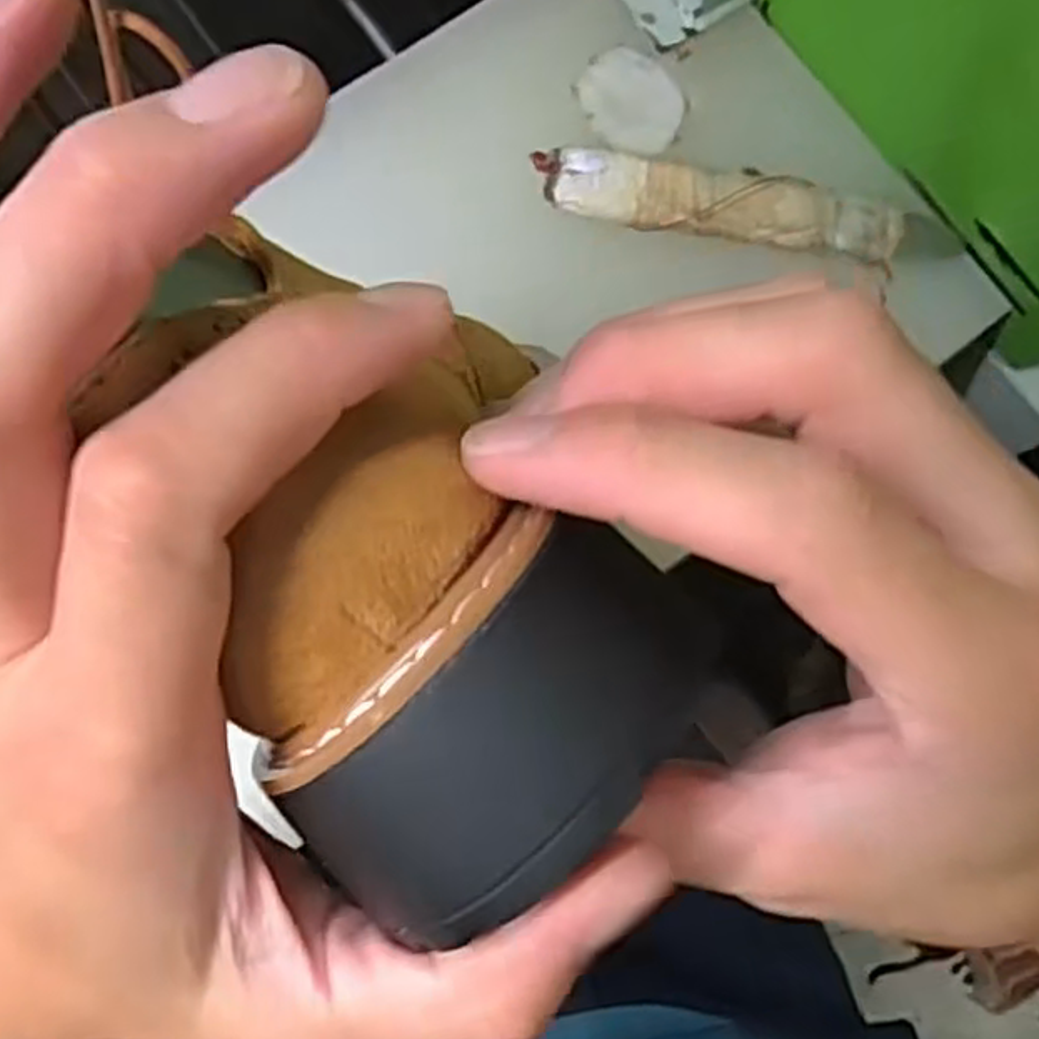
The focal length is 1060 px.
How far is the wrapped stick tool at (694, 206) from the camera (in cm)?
42.5
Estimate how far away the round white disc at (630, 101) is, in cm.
43.7
